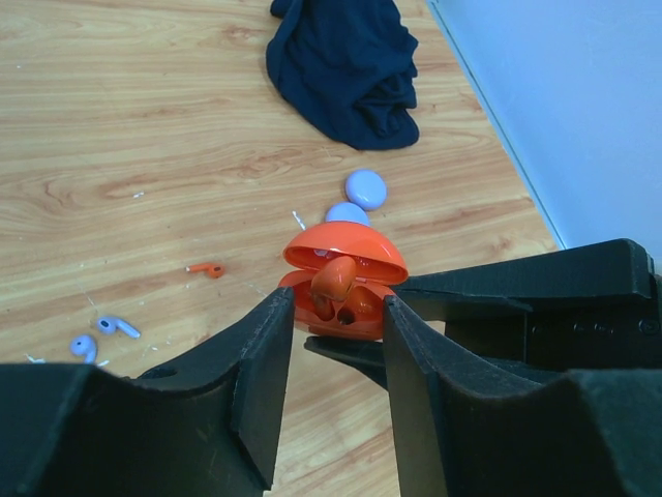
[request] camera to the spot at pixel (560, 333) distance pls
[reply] 16.0 cm
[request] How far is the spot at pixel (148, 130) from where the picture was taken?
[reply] 39.9 cm
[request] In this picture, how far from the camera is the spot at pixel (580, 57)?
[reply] 59.2 cm
